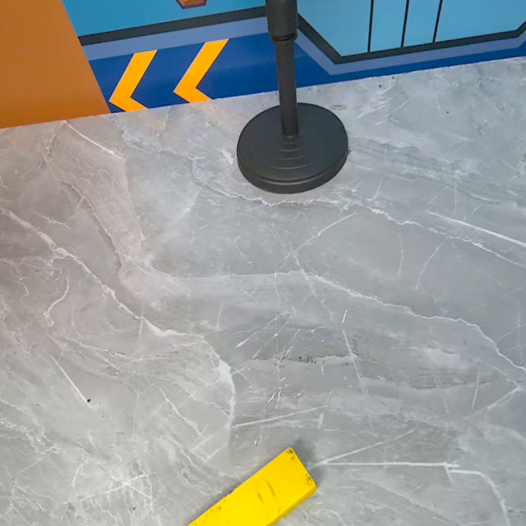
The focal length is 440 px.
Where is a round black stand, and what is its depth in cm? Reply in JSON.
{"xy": [284, 164], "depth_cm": 43.1}
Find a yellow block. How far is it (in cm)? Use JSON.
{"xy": [280, 486], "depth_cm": 28.4}
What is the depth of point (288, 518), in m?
0.287
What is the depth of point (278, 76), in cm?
39.1
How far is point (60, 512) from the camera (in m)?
0.309
